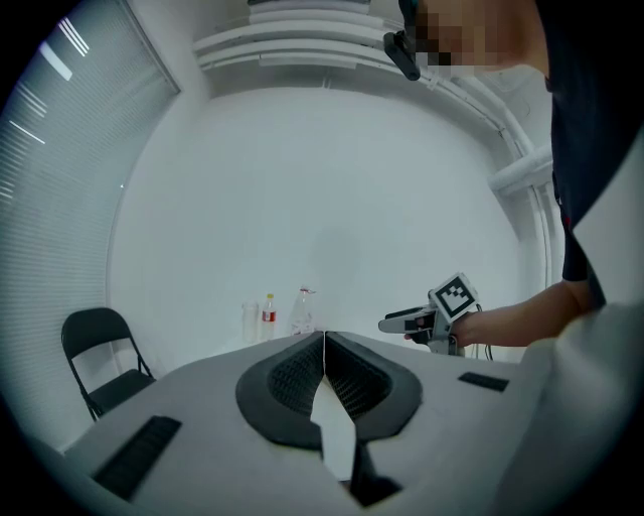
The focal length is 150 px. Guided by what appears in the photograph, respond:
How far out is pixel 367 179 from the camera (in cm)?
81.9

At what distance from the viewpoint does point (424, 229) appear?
81.0 cm

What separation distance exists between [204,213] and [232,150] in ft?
1.517

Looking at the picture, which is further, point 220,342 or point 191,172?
point 191,172

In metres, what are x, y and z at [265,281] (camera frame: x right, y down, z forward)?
(-0.289, 0.123, 0.724)

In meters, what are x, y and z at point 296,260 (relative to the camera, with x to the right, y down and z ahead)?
(-0.133, 0.017, 0.746)

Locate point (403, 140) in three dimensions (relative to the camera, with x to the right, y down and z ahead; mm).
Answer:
(591, -863, 883)

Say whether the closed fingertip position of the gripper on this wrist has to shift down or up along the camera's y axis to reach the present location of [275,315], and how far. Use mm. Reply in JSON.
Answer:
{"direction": "down", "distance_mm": 233}

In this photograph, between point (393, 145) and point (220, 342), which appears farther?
point (393, 145)

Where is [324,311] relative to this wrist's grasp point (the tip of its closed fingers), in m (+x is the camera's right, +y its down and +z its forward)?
(-0.001, 0.219, 0.618)

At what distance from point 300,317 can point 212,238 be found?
64.0 cm

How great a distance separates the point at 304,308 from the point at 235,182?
0.812 metres

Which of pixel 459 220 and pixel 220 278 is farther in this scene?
pixel 459 220

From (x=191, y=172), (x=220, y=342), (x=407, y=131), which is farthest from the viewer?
(x=407, y=131)

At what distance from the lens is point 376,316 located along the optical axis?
0.740 meters

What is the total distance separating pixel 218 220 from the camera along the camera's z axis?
2.435ft

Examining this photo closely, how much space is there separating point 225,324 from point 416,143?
5.706 feet

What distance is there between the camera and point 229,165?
783 mm

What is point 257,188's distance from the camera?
775 mm

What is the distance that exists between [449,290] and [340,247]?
57.5cm

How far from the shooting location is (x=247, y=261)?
0.729m

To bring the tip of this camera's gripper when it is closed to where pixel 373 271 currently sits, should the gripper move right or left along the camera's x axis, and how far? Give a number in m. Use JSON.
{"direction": "right", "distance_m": 0.256}

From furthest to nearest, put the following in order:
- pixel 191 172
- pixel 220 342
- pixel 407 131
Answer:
pixel 407 131
pixel 191 172
pixel 220 342

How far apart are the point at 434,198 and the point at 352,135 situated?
689mm

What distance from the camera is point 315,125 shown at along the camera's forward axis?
851 mm

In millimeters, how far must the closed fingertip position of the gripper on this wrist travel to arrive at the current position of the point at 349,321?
690

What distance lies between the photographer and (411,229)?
31.63 inches
